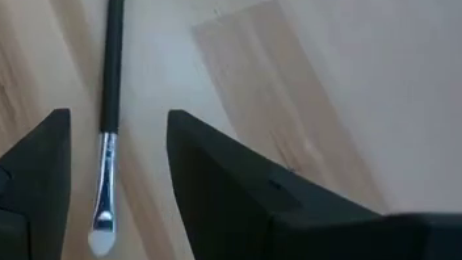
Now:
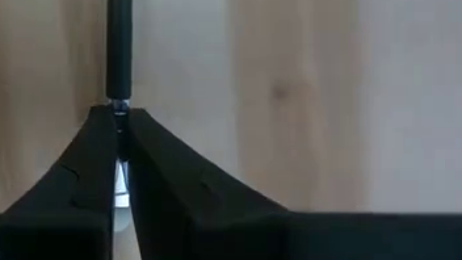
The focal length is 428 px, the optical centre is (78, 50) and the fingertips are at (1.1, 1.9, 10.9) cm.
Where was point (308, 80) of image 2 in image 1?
[313, 154]
